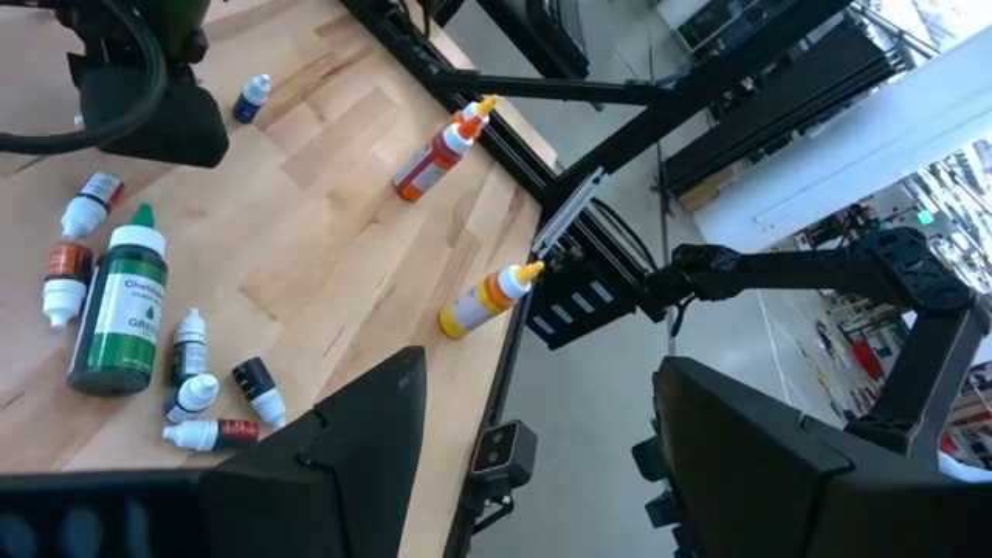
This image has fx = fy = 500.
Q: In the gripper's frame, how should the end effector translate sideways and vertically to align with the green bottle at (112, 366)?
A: The sideways and vertical offset from the gripper's axis to the green bottle at (112, 366) is 20.6 centimetres left and 6.8 centimetres down.
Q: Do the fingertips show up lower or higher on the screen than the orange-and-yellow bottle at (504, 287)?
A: The fingertips are lower in the image.
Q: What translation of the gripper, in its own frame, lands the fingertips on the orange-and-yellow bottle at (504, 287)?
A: In the end effector's own frame, reaching the orange-and-yellow bottle at (504, 287) takes a move of 0.8 centimetres left, 9.5 centimetres down and 31.2 centimetres forward.
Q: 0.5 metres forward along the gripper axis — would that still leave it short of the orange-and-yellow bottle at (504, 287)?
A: no
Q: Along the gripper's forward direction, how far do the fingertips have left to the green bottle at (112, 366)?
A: For the fingertips to be even with the green bottle at (112, 366), the arm must advance 12.4 centimetres.
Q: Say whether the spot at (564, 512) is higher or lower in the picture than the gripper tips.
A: The spot at (564, 512) is lower in the picture.
